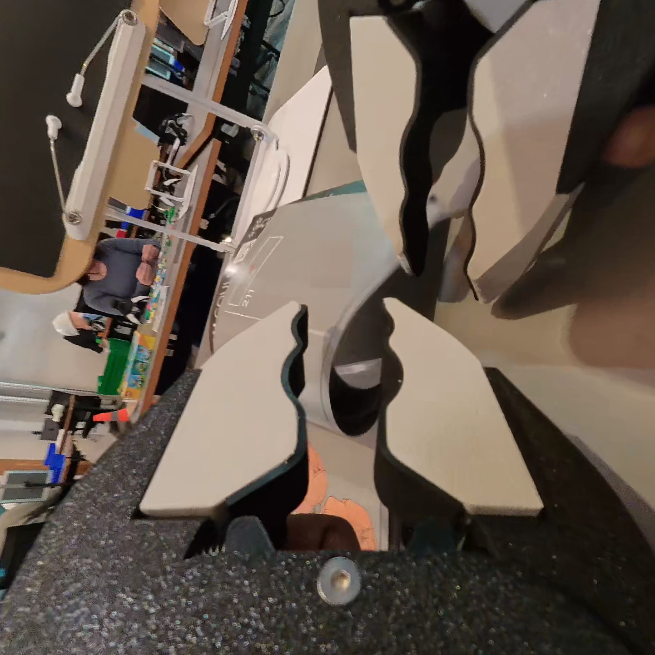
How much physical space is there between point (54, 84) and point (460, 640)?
47.0 cm

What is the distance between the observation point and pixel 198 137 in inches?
61.89

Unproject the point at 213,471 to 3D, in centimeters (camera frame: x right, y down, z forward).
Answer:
(-2.1, 2.7, 6.9)

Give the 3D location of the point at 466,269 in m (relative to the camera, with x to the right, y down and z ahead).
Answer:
(0.050, -0.020, 0.128)

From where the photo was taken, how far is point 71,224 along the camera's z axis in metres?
0.335

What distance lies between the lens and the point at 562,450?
70 mm

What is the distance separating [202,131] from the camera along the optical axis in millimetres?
1529

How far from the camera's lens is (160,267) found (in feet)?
6.222

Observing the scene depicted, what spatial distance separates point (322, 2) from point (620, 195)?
116 mm

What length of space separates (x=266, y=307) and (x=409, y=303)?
0.079 metres

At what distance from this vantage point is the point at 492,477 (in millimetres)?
66

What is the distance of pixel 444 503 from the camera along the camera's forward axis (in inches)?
2.48

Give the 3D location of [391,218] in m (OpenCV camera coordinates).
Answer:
(0.026, -0.042, 0.142)

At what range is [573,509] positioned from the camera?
60 millimetres

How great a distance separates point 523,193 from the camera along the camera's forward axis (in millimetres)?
100

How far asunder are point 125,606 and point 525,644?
0.165ft
